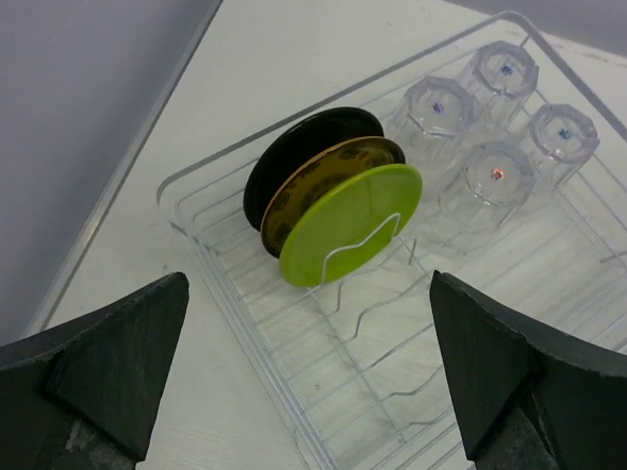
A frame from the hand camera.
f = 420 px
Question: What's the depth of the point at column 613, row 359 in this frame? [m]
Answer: roughly 0.072 m

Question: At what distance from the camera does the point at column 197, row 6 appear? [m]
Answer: roughly 0.558 m

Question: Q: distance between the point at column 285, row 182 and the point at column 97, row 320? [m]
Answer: roughly 0.231 m

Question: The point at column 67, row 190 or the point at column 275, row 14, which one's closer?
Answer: the point at column 67, row 190

